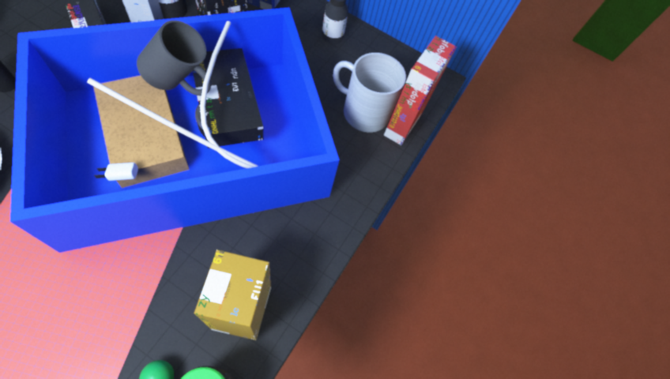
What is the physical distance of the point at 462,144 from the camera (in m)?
1.846

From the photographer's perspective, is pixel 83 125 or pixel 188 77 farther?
pixel 188 77

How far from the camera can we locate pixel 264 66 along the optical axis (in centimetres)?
77.0

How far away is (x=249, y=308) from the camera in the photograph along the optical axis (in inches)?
17.67

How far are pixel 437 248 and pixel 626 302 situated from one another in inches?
30.41

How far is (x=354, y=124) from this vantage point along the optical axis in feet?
2.403

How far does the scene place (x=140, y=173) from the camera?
61.4 centimetres

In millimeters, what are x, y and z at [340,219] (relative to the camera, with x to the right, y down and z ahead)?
(8, 48, 658)

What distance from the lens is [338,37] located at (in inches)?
31.99

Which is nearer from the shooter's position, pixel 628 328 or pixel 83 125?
pixel 83 125

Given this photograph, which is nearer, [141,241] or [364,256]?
[141,241]

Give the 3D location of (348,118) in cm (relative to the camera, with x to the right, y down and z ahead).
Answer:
(2.5, -12.7, 73.5)

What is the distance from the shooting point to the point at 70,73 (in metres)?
0.661

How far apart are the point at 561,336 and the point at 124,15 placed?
5.542 ft

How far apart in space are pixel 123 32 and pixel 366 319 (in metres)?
1.170

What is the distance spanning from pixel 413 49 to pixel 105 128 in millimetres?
593

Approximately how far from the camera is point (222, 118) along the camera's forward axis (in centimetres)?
61.9
